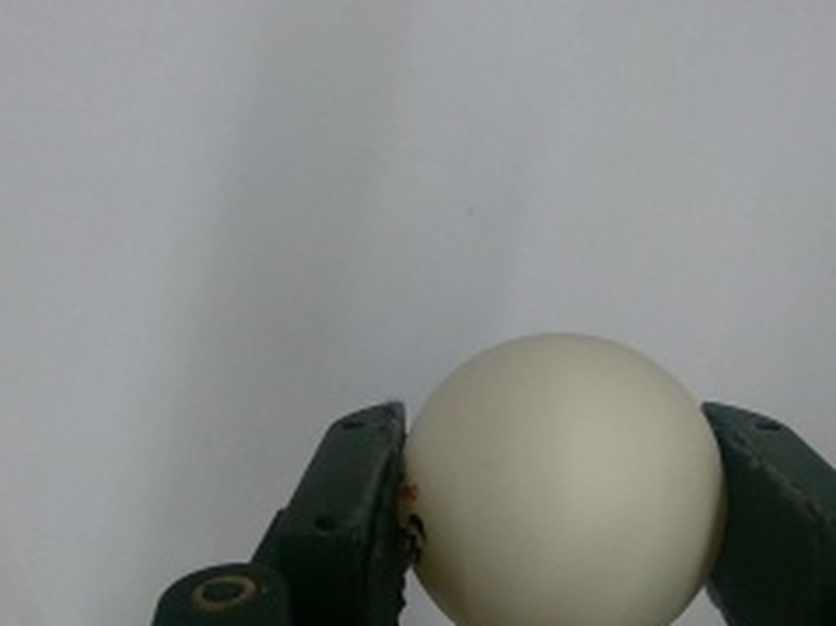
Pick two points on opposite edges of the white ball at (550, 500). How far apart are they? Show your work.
True size ≈ 3.3 cm
Edges: (404, 500), (722, 500)
Size in the image = 722 − 404 = 318 px
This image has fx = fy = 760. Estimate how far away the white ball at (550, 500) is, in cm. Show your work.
Depth = focal length × true size / size in the image = 760 × 3.3 / 318 = 7.9 cm
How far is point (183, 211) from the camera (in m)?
0.29
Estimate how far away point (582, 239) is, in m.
0.27
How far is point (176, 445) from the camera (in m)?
0.29
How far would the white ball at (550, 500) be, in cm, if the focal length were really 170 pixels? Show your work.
Depth = focal length × true size / size in the image = 170 × 3.3 / 318 = 1.8 cm
